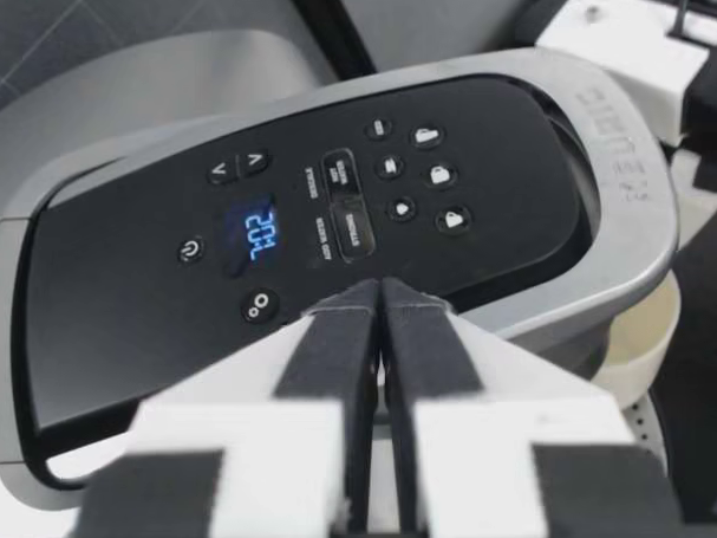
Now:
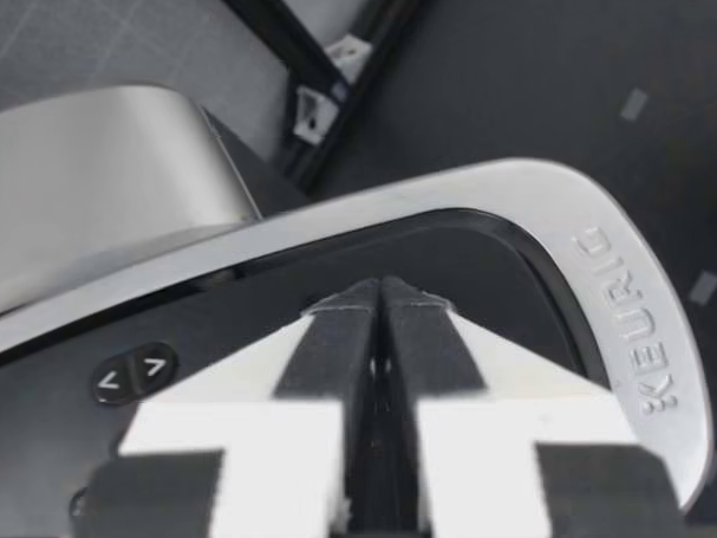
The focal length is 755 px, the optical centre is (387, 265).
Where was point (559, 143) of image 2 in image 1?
hidden
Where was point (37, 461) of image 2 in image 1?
[148, 231]
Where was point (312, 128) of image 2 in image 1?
hidden
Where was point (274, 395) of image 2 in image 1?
on the gripper
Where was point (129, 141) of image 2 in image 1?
[248, 60]
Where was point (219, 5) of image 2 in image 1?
[319, 61]
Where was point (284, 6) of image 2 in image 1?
[370, 70]
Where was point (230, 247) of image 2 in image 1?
[316, 97]
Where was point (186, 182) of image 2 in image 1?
[286, 86]
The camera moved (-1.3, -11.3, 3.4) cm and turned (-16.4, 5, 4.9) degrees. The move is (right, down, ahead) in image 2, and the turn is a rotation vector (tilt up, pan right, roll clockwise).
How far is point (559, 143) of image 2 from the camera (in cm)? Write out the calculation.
Match in image 1: hidden, so can't triangulate
Estimated depth ~ 44.9 cm
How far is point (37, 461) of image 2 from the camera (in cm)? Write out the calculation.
Match in image 1: (148, 231)
Lens distortion: small
Corrected for the turn = (148, 231) rotated by (16.4, -5, -4.9) degrees = (46, 27)
Disparity in y = 27 - 461 = -434 px
Pixels from centre = 27 - 265 = -238 px
Depth = (focal length * move down - pixels from centre * move ahead) / disparity = (755 * (-11.3) - (-238) * 3.4) / (-434) = (-8531.5 - (-809.2)) / (-434) = -7722.3 / (-434) = 17.8 cm
